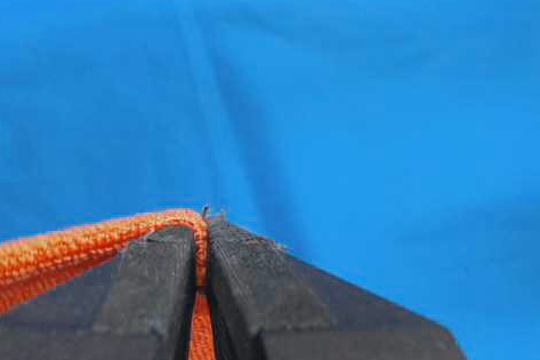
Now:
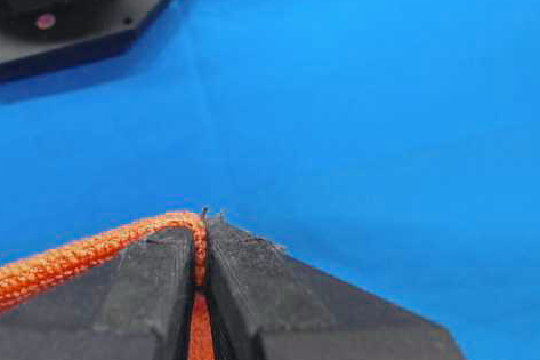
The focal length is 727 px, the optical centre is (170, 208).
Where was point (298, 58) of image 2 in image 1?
out of view
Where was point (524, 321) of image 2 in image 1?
[414, 69]
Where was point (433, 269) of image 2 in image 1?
[346, 34]
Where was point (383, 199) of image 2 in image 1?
out of view
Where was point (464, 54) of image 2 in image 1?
out of view
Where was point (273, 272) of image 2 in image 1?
on the gripper
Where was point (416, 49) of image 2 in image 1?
out of view
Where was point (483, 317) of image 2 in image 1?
[382, 67]
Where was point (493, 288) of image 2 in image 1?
[392, 47]
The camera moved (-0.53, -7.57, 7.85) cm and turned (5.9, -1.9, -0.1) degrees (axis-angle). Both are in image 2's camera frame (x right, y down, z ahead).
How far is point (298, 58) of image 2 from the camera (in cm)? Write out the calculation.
Same point in image 1: out of view, so can't triangulate
Depth by eye ≈ 36.8 cm
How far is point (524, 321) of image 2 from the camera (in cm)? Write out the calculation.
Same point in image 1: (414, 69)
Lens distortion: small
Without the rotation = (414, 69) rotated by (-5.9, 1.9, 0.1) degrees = (438, 145)
Shift in y = 145 - 321 = -176 px
Pixels from centre = 145 - 208 = -63 px
Depth = (focal length × move down - pixels from centre × move ahead) / shift = (727 × (-7.57) - (-63) × 7.85) / (-176) = (-5503.39 - (-494.55)) / (-176) = -5008.84 / (-176) = 28.5 cm
